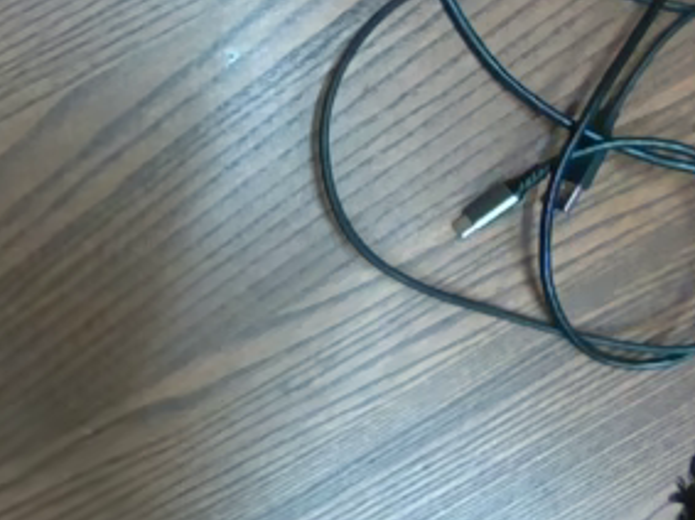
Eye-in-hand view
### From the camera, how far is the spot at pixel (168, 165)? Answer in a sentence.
It's 31.8cm away.

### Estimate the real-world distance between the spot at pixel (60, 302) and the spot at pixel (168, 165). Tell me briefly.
Looks like 7.0cm.

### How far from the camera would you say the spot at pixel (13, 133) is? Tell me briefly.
30.4cm from the camera.

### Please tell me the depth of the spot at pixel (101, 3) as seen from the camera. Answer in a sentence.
The spot at pixel (101, 3) sits about 30.4cm away.

